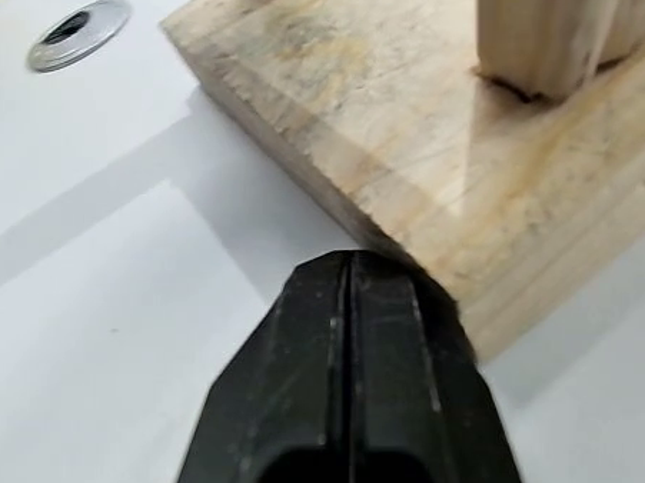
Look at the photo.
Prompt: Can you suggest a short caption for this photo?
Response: A black gripper beside a wooden board on a white surface.

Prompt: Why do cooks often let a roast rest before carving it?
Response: Resting helps the meat hold on to its juices, so less runs out when it is carved.

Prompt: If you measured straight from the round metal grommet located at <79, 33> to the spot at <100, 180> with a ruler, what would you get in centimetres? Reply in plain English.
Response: The spot at <100, 180> lies at a distance from the round metal grommet located at <79, 33> of about 12.9 centimeters.

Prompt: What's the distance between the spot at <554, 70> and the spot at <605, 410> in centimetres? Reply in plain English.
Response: Between the spot at <554, 70> and the spot at <605, 410>, the distance is 5.8 centimeters.

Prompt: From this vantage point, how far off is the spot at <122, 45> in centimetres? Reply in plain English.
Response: The spot at <122, 45> has a depth from the camera of 21.6 centimeters.

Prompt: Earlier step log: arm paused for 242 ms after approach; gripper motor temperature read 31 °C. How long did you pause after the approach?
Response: 242 ms

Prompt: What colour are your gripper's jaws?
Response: My gripper's jaws are black.

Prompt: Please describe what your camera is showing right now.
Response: I can see my closed jaws next to the edge of a flat piece of wood with an upright wooden piece on it, all over a pale surface with a round metal fitting in the top left corner.

